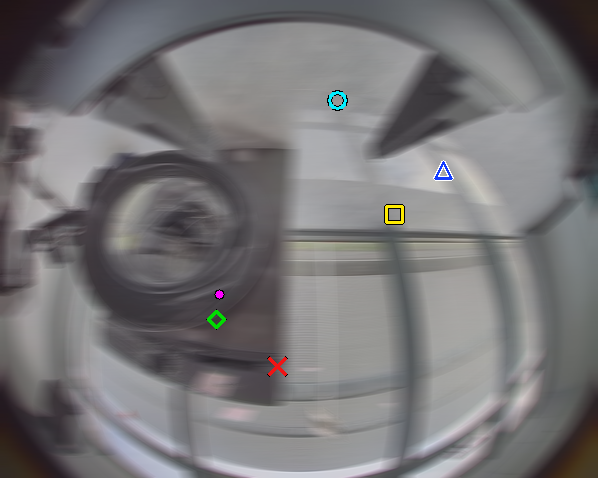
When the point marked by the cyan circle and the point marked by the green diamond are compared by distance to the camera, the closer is the point marked by the green diamond.
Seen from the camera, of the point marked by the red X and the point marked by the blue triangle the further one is the point marked by the blue triangle.
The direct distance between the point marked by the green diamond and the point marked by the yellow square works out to 45.8 inches.
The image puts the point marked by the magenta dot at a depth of 12.3 inches.
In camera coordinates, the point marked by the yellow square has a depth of 40.6 inches.
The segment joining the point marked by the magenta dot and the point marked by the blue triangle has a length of 43.9 inches.
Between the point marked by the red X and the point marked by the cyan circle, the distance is 30.9 inches.
